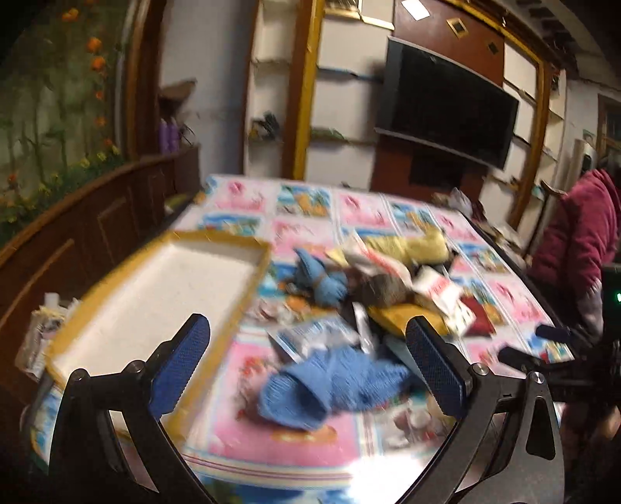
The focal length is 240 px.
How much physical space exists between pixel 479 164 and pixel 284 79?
1635 millimetres

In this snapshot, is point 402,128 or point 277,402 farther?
point 402,128

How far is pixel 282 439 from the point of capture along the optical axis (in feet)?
0.502

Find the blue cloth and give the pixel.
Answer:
(330, 384)

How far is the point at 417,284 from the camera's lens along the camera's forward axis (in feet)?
0.880

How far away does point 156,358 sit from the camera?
0.224 ft

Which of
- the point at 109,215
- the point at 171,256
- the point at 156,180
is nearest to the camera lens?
the point at 171,256

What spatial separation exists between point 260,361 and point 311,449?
0.334 ft

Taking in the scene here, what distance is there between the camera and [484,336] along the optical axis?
26.0 centimetres

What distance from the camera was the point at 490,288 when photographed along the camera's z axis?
358mm

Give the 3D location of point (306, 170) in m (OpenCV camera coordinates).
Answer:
(-0.007, -0.579, 1.586)

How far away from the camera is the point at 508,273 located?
40.8 cm

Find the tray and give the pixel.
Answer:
(248, 268)

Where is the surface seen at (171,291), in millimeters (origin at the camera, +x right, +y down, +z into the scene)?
(-179, 50, 277)

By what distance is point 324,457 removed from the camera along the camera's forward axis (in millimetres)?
141

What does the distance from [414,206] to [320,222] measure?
315 millimetres

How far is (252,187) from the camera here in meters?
0.566

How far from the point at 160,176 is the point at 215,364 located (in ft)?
4.486

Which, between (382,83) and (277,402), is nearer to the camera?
(277,402)
